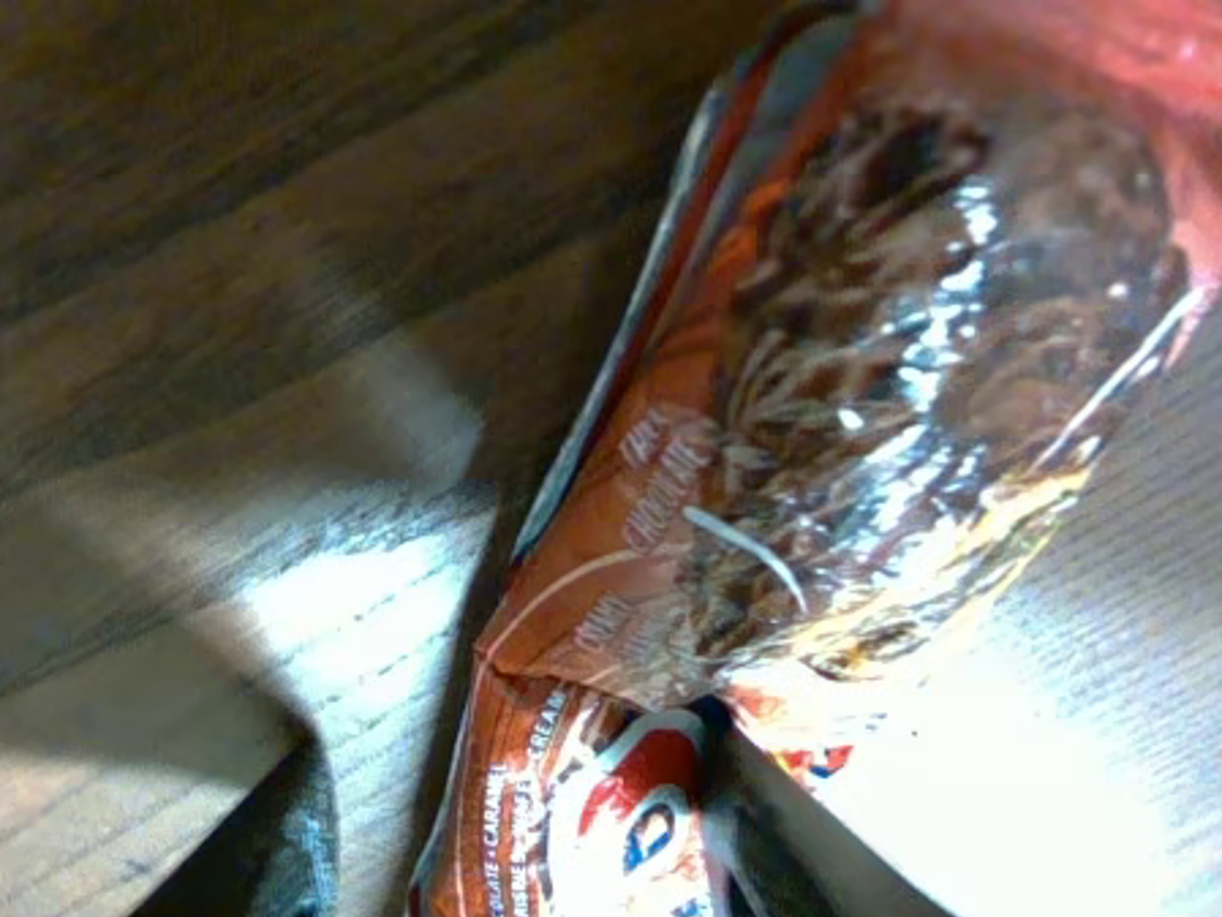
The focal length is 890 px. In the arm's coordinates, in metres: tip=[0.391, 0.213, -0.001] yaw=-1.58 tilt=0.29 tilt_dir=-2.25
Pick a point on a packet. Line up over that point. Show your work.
Packet: at (975, 167)
Spot straight below the gripper: (485, 810)
Offset right in the image ≈ 0.030 m
Offset up in the image ≈ 0.067 m
Image right, in the arm's axes = (cos(yaw), sin(yaw)) = (cos(-1.58), sin(-1.58)) = (-0.009, -1.000)
Image up, in the arm's axes = (-sin(yaw), cos(yaw)) = (1.000, -0.009)
Move = offset right * image right + offset up * image up = 0.030 * (-0.009, -1.000) + 0.067 * (1.000, -0.009) = (0.067, -0.031) m
New position = tip + move = (0.391, 0.213) + (0.067, -0.031) = (0.458, 0.182) m
Length of the move = sqrt(0.067^2 + (-0.031)^2) = 0.074 m
Lined up already (within 0.02 m)? 0.074 >= 0.02, so no
